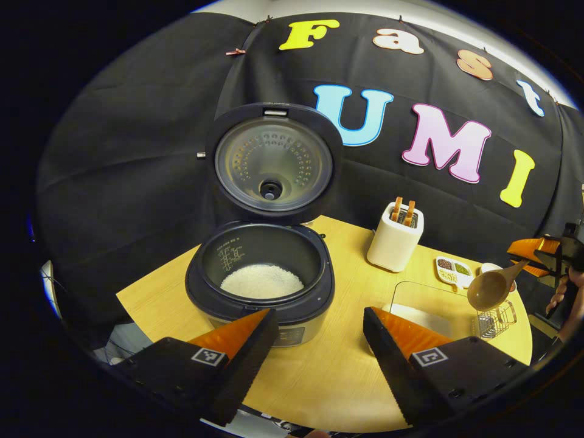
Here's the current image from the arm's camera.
Between the spot at pixel (295, 157) and the rice cooker at (260, 286), what's the distance (millimeters)?
approximately 287mm
please estimate depth for the rice cooker at (260, 286)
Answer in millimeters.
approximately 374mm
distance camera the spot at pixel (433, 285)
Answer in millimeters.
approximately 436mm
When you look at this photo, can you tell me which of the two, the spot at pixel (190, 236) or the spot at pixel (396, 288), is positioned farther away from the camera that took it?
the spot at pixel (190, 236)
Identify the one closer to the camera: the spot at pixel (295, 157) or the spot at pixel (257, 125).
the spot at pixel (257, 125)
What's the z-distance of the spot at pixel (300, 280) from the camera (millimeters)?
approximately 398mm
What's the depth of the spot at pixel (298, 152) in this frame (millimeters)?
approximately 306mm
